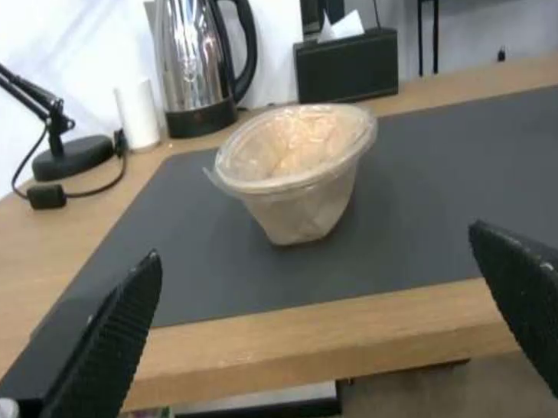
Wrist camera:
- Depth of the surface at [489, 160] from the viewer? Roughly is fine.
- 42 centimeters.
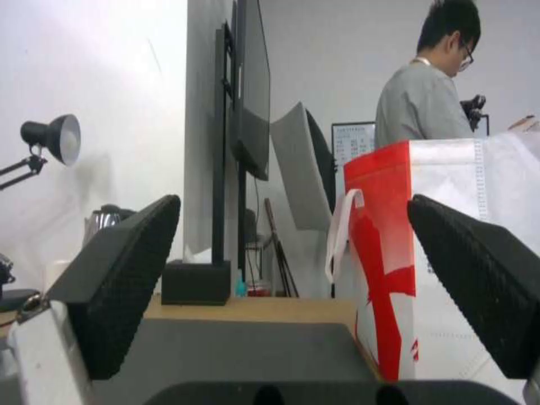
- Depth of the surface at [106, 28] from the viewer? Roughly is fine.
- 103 centimeters.
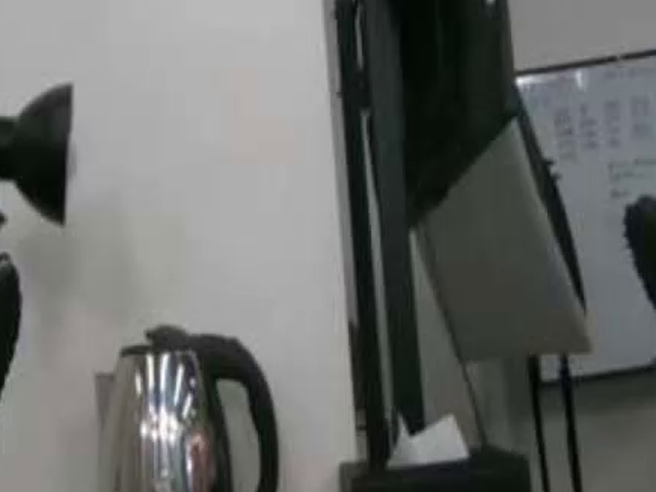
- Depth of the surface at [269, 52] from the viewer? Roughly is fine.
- 98 centimeters.
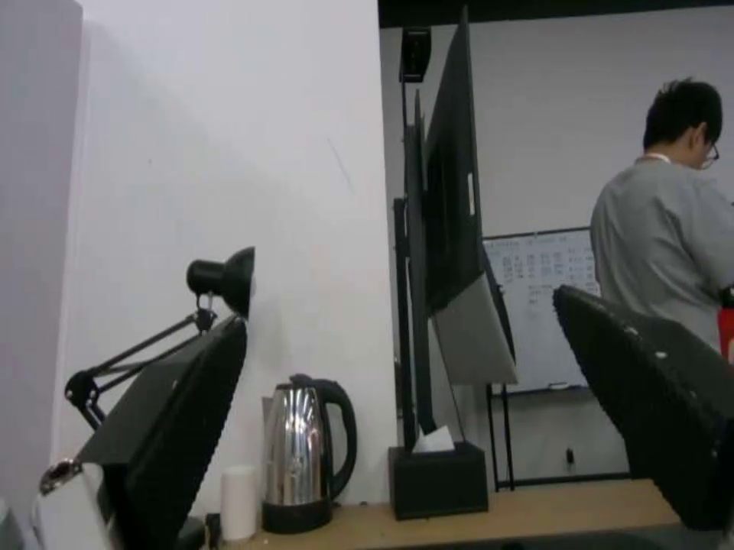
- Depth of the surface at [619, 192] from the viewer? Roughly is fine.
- 126 centimeters.
